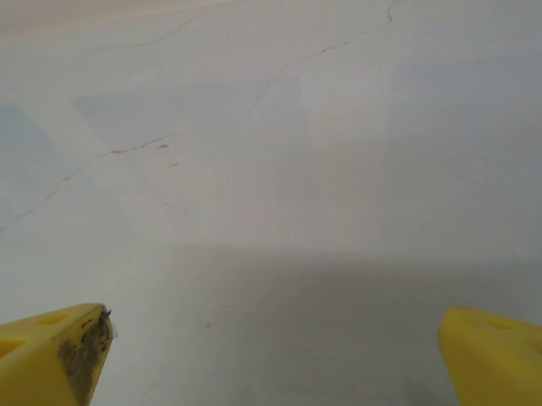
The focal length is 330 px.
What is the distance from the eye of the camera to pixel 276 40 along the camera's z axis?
0.300 m

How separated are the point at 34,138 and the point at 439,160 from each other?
32.3 cm

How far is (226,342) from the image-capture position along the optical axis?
15.3 cm

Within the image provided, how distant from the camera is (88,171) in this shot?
248mm

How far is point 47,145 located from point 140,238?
15.4 centimetres

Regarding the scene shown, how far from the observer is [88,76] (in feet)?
1.113

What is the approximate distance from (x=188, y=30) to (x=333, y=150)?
24.4 centimetres

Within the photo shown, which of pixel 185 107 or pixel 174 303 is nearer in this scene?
pixel 174 303

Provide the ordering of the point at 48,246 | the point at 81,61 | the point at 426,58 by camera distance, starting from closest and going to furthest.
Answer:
1. the point at 48,246
2. the point at 426,58
3. the point at 81,61

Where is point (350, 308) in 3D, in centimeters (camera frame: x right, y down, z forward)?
(3.6, 4.8, 15.0)

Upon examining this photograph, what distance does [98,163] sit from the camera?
25.0 centimetres

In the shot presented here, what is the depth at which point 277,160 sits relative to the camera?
21.3 cm

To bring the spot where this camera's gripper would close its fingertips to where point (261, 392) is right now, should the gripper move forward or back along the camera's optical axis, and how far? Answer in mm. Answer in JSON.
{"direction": "forward", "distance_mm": 44}

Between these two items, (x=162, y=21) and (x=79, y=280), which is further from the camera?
(x=162, y=21)

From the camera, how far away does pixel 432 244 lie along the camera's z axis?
6.26 inches

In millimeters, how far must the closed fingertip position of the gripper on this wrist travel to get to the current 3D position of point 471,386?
51

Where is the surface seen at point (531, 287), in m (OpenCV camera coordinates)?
(0.110, 0.036, 0.139)

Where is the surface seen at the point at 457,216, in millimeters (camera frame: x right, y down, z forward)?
(94, 7, 164)

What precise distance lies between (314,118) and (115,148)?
6.05 inches

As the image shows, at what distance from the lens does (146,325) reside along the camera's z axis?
16.6cm

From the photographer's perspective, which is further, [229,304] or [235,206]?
[235,206]

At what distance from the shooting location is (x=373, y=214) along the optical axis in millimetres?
176

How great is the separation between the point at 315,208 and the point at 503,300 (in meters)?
0.095

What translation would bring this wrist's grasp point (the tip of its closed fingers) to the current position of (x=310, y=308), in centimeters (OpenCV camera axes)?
(1.8, 1.5, 6.0)

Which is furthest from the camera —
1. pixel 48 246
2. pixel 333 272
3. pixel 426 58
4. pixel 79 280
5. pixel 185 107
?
pixel 185 107

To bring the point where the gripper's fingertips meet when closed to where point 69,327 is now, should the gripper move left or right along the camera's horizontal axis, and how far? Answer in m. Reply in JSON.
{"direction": "left", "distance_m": 0.048}

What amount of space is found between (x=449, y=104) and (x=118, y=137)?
241 mm
